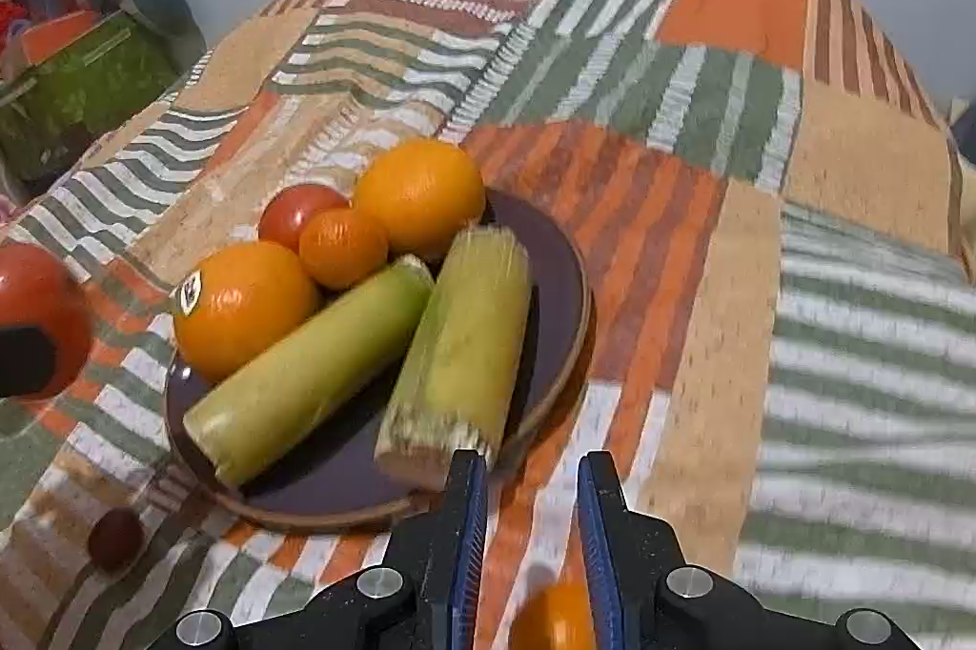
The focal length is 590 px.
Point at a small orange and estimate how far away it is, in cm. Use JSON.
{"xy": [343, 245], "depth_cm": 22.6}
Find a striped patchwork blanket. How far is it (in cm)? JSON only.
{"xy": [820, 382], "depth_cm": 20.4}
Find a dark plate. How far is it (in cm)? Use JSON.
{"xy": [328, 481], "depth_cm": 19.2}
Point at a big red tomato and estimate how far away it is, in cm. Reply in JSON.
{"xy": [20, 284], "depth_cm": 11.3}
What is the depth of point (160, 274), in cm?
31.0
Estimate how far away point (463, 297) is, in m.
0.194
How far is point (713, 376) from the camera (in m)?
0.211
